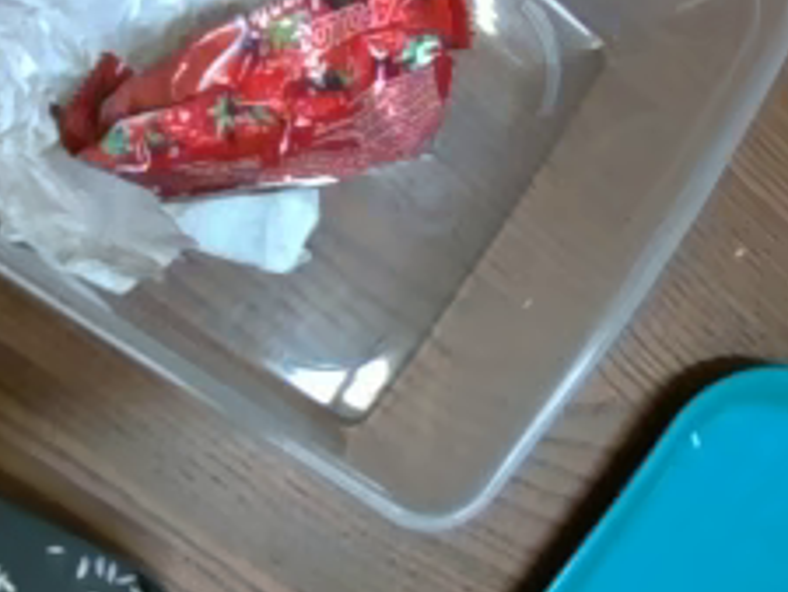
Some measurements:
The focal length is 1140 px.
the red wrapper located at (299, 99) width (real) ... 0.047 meters
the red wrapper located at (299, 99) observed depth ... 0.308 meters
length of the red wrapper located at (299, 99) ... 0.115 meters
